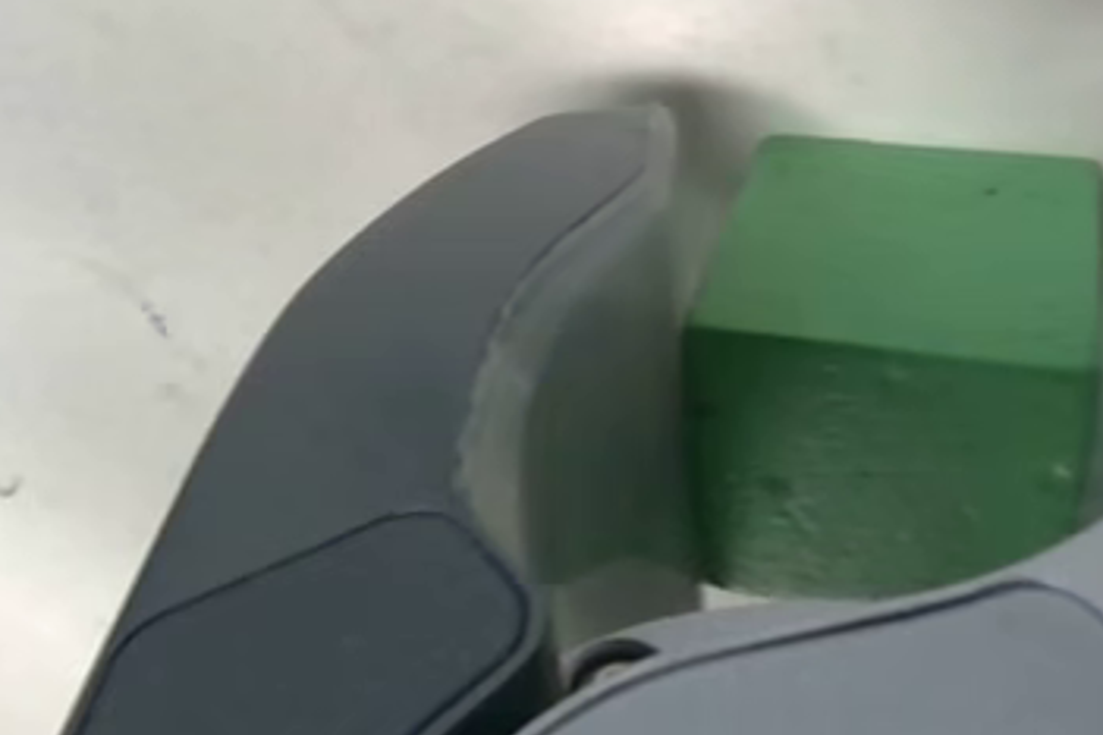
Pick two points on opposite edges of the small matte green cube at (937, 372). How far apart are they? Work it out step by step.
True size ≈ 3.9 cm
Endpoints: (688, 360), (1096, 381)
Apparent size = √((1096 - 688)² + (381 - 360)²) = 409 px
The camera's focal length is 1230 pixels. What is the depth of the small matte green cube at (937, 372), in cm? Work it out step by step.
Distance from the camera = focal length × true size / apparent size = 1230 × 3.9 / 409 = 11.7 cm
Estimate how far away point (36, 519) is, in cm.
25.2
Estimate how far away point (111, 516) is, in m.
0.243
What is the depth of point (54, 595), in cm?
26.8
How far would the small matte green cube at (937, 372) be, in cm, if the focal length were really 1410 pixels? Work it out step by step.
Distance from the camera = focal length × true size / apparent size = 1410 × 3.9 / 409 = 13.4 cm
